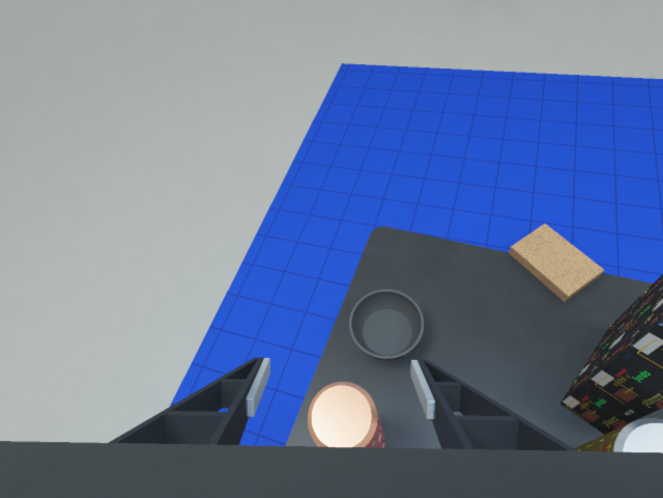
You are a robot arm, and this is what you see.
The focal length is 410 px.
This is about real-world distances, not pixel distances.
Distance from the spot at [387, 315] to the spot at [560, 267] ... 20.6 cm
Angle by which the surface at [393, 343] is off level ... 0 degrees
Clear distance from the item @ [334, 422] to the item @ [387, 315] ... 5.5 cm
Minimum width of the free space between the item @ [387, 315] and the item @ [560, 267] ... 14.3 cm
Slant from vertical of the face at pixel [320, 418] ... 90 degrees
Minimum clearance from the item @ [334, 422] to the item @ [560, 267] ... 25.0 cm
